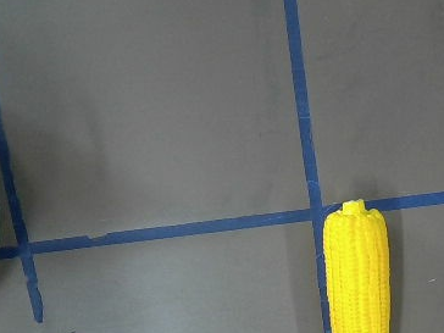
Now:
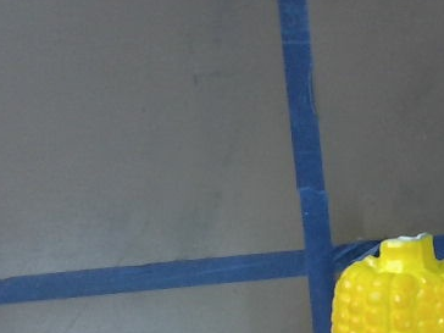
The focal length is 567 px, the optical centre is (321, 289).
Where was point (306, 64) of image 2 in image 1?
[309, 127]
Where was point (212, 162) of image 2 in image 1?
[268, 171]
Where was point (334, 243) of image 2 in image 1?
[323, 205]
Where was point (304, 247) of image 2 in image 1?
[309, 207]
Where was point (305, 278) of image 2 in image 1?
[311, 221]
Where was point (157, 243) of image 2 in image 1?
[244, 207]
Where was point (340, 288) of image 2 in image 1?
[326, 223]
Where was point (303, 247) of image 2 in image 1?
[309, 207]
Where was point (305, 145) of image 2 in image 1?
[309, 162]
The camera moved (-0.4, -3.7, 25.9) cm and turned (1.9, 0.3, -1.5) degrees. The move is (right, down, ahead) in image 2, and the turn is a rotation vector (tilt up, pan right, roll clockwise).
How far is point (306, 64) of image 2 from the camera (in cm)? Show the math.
Match in image 1: (309, 127)
Lens distortion: small
With the camera's turn undone = (309, 127) rotated by (-1.9, -0.3, 1.5) degrees = (310, 147)
Parallax in y = 147 - 64 = 83 px
Pixels from centre = 147 - 289 = -142 px
Depth = (focal length * move down - pixels from centre * move ahead) / parallax = (567 * (-3.7) - (-142) * 25.9) / 83 = (-2097.9 - (-3677.8)) / 83 = 1579.9 / 83 = 19.0 cm
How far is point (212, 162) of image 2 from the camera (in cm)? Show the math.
Match in image 1: (268, 171)
Lens distortion: small
With the camera's turn undone = (268, 171) rotated by (-1.9, -0.3, 1.5) degrees = (268, 189)
Parallax in x = 268 - 212 = 56 px
Pixels from centre = 268 - 321 = -53 px
Depth = (focal length * move right - pixels from centre * move ahead) / parallax = (567 * (-0.4) - (-53) * 25.9) / 56 = (-226.8 - (-1372.7)) / 56 = 1145.9 / 56 = 20.5 cm
